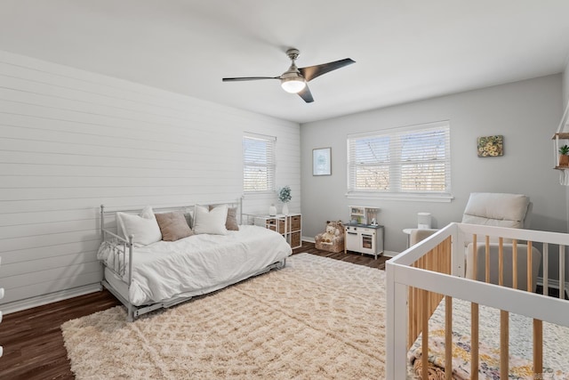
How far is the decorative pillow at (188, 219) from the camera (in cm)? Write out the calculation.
Opposite edges: (189, 211), (191, 228)
Actual size ≈ 25.3 cm
Size in the image = √((191 − 189)² + (228 − 211)²) = 17 px
Focal length ≈ 270 px
Depth = focal length × actual size ÷ size in the image = 270 × 25.3 ÷ 17 = 401.8 cm
